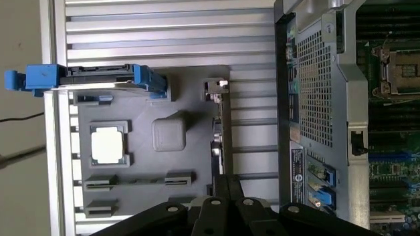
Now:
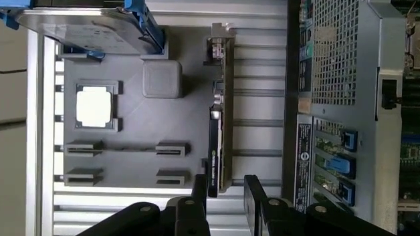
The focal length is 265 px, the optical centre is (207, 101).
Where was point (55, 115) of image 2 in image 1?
[72, 153]
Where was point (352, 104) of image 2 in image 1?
[331, 146]
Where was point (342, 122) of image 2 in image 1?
[324, 158]
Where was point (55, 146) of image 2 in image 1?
[74, 181]
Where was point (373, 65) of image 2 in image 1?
[344, 118]
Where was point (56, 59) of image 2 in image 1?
[70, 103]
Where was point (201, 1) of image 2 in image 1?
[197, 43]
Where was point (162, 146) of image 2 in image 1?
[171, 178]
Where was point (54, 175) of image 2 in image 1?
[75, 207]
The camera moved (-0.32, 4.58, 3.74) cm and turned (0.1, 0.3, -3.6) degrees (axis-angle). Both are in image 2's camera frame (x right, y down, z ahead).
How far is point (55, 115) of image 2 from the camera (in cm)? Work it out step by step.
In image 1: (72, 153)
Lens distortion: small
Without the rotation = (72, 153) rotated by (-0.1, -0.3, 3.6) degrees = (67, 145)
Parallax in y = 145 − 115 = 30 px
Pixels from centre = 145 − 101 = 44 px
Depth = (focal length × move down − pixels from centre × move ahead) / parallax = (265 × 4.58 − 44 × 3.74) / 30 = (1213.7 − 164.56) / 30 = 1049.14 / 30 = 35.0 cm
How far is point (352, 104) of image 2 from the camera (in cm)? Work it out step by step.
In image 1: (331, 146)
Lens distortion: small
Without the rotation = (331, 146) rotated by (-0.1, -0.3, 3.6) degrees = (326, 154)
Parallax in y = 154 − 104 = 50 px
Pixels from centre = 154 − 101 = 53 px
Depth = (focal length × move down − pixels from centre × move ahead) / parallax = (265 × 4.58 − 53 × 3.74) / 50 = (1213.7 − 198.22) / 50 = 1015.48 / 50 = 20.3 cm
